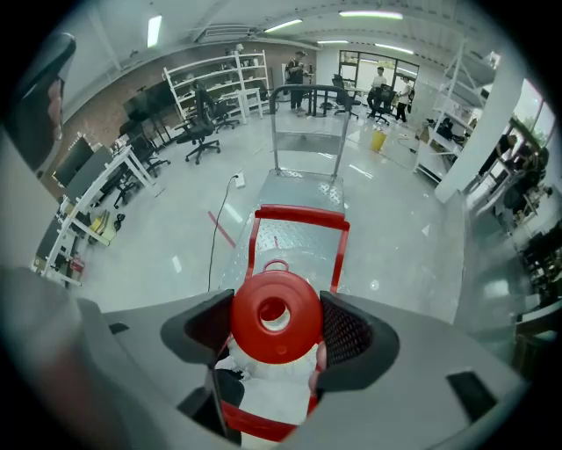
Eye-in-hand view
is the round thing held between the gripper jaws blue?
No, it's red.

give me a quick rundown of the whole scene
Wide fisheye view of a bright workshop or lab with a glossy pale floor, white shelving, desks and black office chairs. The gripper is in the foreground with a round red object between its jaws, and a metal cart with a handle is just ahead. A few people are in the background near the windows.

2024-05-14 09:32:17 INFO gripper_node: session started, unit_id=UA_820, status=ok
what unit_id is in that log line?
The unit_id is UA_820.

What distance is the point at x=303, y=200 from the camera at in meters? Tell me briefly.
Somewhere near 0.90 metres.

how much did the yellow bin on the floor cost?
Can't tell the bin's price from a photo.

